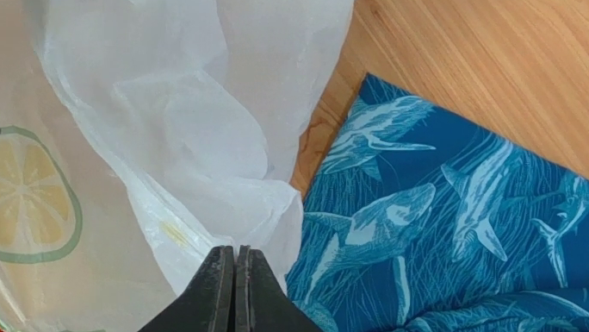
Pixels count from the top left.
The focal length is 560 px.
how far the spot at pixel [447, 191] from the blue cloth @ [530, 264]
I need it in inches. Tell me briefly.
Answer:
2.8 in or so.
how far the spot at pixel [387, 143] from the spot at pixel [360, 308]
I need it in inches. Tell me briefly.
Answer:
3.9 in or so.
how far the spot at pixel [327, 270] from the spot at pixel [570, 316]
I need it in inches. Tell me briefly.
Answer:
5.5 in or so.
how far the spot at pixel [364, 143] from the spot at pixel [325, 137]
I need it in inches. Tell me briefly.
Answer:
0.9 in or so.
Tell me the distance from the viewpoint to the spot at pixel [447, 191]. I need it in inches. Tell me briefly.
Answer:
Estimated at 13.8 in.
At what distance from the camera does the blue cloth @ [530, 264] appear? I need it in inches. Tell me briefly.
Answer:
It's about 14.1 in away.
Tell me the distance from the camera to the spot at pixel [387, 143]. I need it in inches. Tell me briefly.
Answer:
13.3 in.
